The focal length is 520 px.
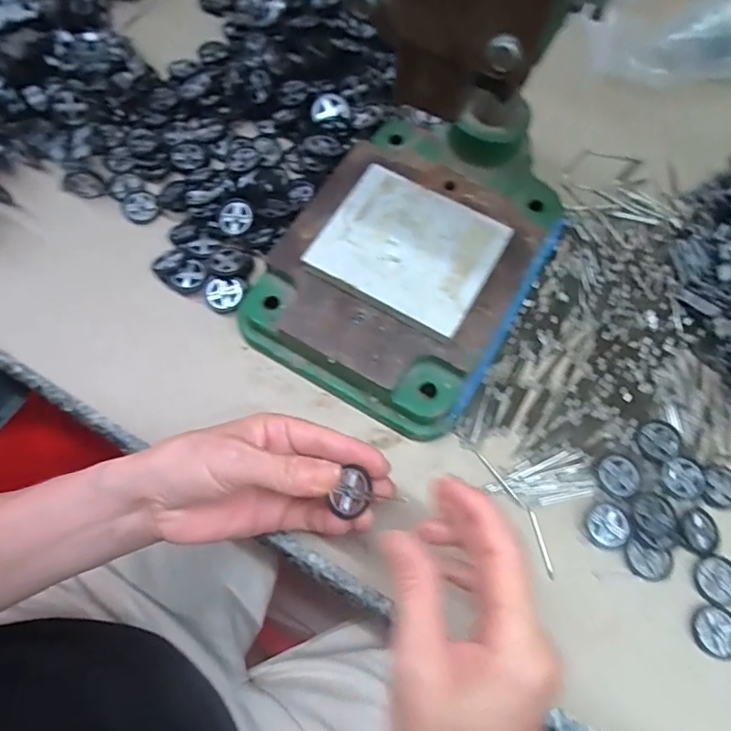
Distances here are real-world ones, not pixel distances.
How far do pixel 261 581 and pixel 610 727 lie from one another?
0.417 m

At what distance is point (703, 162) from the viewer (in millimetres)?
474

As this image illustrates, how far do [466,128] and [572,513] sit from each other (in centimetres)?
26.3

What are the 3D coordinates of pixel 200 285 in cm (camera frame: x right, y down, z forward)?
(-11.8, -5.7, 36.8)

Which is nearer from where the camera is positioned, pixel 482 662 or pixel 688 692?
pixel 482 662

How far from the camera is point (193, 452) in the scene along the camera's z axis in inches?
10.54

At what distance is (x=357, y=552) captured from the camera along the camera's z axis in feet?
1.016

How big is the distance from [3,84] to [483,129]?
361 mm

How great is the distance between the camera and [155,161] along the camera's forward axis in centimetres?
40.6

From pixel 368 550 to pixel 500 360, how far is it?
156 mm

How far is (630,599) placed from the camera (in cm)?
30.5

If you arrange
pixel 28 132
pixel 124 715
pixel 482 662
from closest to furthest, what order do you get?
pixel 482 662 < pixel 124 715 < pixel 28 132

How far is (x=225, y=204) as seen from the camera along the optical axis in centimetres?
38.0

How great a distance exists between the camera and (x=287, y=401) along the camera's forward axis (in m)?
0.349

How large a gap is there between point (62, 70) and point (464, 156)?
0.321 m

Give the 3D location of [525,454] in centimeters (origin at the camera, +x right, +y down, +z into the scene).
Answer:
(10.4, 5.8, 33.6)

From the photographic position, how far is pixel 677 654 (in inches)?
11.54

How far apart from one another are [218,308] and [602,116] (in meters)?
0.354

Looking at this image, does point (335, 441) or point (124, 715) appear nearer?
point (335, 441)

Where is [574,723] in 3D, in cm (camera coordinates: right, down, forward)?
(11.4, 19.5, 28.1)

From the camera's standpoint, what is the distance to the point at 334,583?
30.6 centimetres

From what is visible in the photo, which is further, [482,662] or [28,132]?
[28,132]

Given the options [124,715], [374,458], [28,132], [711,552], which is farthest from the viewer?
[28,132]
